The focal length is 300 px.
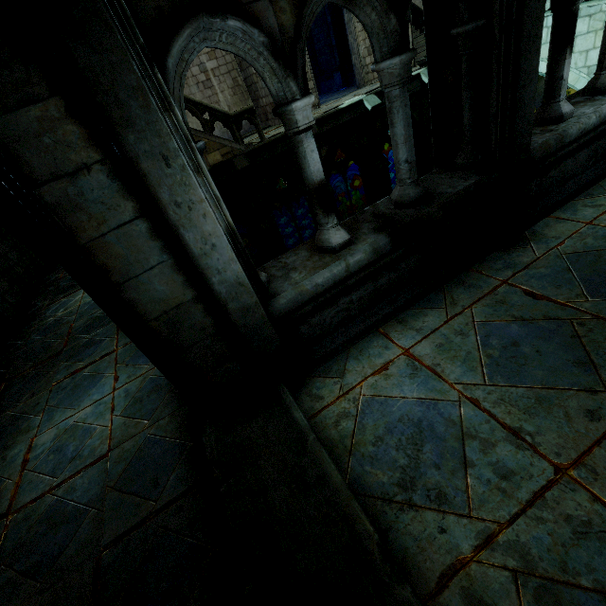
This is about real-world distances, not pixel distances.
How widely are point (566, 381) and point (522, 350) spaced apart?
0.37 m

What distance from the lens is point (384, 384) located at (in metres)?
2.73

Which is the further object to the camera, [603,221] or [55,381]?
[55,381]

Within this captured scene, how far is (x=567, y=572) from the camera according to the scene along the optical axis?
5.08 ft

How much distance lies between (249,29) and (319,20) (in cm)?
2257

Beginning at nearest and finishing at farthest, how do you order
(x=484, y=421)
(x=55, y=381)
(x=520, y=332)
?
(x=484, y=421)
(x=520, y=332)
(x=55, y=381)

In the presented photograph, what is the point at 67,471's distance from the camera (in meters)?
3.07

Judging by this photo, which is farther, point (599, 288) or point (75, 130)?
point (599, 288)

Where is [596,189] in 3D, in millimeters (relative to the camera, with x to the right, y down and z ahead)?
(3810, -1471, 3939)

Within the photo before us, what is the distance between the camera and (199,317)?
92.9 inches

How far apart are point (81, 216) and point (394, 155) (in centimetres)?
265

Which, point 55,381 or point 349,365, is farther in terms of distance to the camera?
point 55,381

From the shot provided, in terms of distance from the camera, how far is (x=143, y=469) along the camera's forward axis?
9.04ft

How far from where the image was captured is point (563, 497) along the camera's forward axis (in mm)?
1770

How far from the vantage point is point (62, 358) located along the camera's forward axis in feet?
16.1

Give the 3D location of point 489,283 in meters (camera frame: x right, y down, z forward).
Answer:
(2.01, -0.21, 3.27)

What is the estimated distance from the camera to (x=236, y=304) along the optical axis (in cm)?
237

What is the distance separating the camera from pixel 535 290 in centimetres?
300

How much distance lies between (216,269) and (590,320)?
3106 mm

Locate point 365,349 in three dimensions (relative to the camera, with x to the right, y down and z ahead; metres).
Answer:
(0.64, 0.48, 3.12)

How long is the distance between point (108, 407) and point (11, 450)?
3.85 feet

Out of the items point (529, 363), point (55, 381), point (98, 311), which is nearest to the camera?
point (529, 363)

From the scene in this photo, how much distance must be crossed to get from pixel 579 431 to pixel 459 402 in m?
0.71
